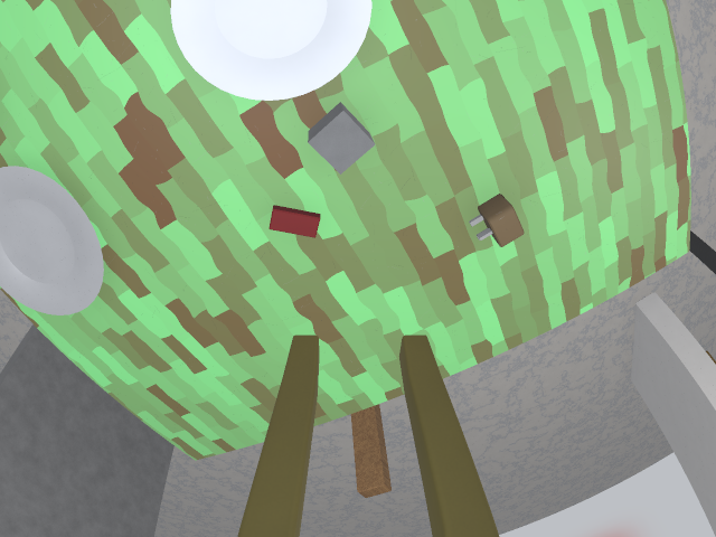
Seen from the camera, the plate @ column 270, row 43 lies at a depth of 13.5 inches.
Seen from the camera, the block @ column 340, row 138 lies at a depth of 14.4 inches.
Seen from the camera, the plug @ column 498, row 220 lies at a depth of 17.1 inches.
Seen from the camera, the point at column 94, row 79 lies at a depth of 13.2 inches.
